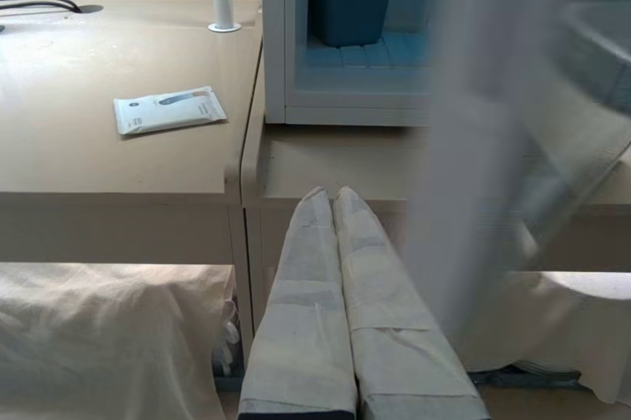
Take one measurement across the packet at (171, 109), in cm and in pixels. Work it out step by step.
Physical span ≈ 12.0 cm
Opposite edges: (116, 117), (218, 103)
Span in pixels = √((218 - 116)² + (117 - 103)²) = 103 px
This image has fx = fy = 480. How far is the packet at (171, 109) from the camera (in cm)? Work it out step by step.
Distance = focal length × physical span / span in pixels = 480 × 12.0 / 103 = 55.9 cm
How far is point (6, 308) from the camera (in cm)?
75.7
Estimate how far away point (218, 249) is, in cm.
50.5
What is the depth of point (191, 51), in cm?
73.5
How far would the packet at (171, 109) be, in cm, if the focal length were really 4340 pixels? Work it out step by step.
Distance = focal length × physical span / span in pixels = 4340 × 12.0 / 103 = 505.6 cm
